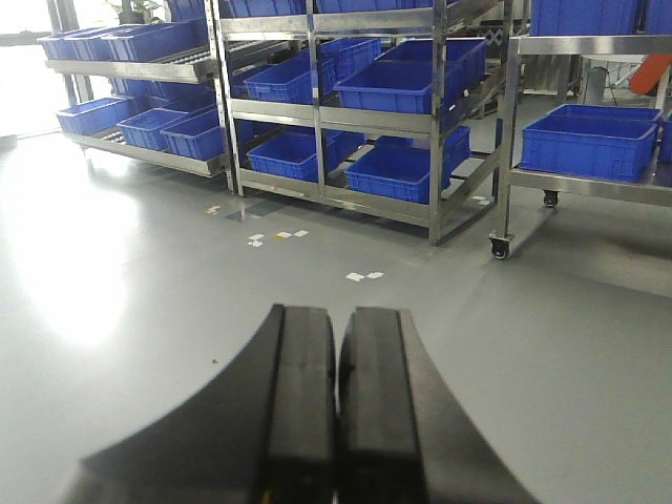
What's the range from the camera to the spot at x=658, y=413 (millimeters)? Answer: about 1288 millimeters
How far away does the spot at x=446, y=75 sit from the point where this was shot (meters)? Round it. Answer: about 2.09 meters
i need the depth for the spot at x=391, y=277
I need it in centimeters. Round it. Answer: about 198 centimeters
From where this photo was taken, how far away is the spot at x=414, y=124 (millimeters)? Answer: about 2067 millimeters
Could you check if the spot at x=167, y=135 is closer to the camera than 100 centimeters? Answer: no
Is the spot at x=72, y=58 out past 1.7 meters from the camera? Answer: yes
